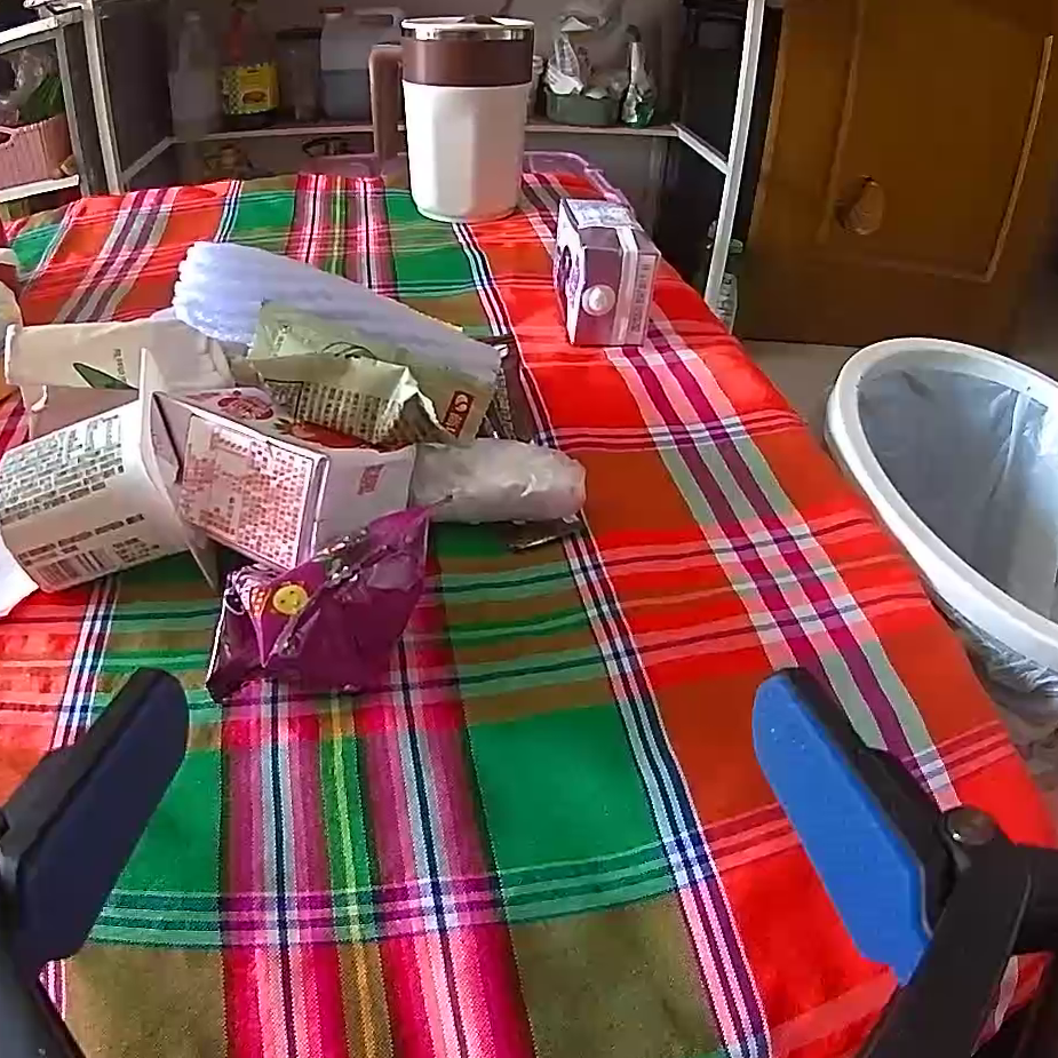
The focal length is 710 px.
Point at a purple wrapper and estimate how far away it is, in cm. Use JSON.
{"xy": [323, 607], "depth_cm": 15.8}
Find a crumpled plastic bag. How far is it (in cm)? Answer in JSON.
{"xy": [500, 480], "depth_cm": 22.5}
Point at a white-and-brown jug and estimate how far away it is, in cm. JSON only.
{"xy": [468, 113], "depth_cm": 39.9}
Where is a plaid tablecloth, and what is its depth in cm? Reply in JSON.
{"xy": [478, 771], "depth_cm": 17.0}
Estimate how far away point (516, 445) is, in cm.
23.1
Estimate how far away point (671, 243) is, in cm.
138.2
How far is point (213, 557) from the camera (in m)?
0.212
